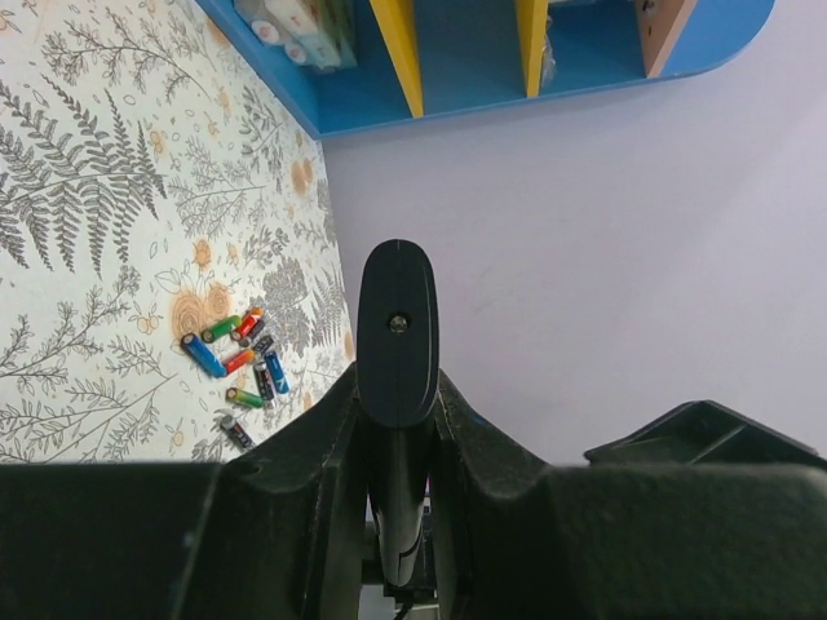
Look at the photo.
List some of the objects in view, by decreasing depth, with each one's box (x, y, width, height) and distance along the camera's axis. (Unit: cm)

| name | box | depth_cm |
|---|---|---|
| blue shelf | [198, 0, 576, 138] | 60.2 |
| clear plastic package | [540, 16, 17, 72] | 53.4 |
| clear plastic package | [234, 0, 123, 72] | 48.5 |
| battery | [265, 351, 24, 43] | 45.0 |
| battery | [252, 333, 22, 22] | 43.9 |
| battery | [253, 362, 22, 40] | 43.2 |
| battery | [230, 313, 30, 29] | 41.1 |
| battery | [225, 388, 39, 20] | 38.0 |
| battery | [224, 349, 31, 26] | 37.8 |
| battery | [202, 315, 40, 29] | 37.2 |
| battery | [220, 415, 35, 35] | 37.1 |
| battery | [181, 333, 46, 44] | 33.5 |
| black plastic object | [585, 400, 242, 70] | 23.5 |
| black plastic object | [357, 240, 82, 346] | 8.6 |

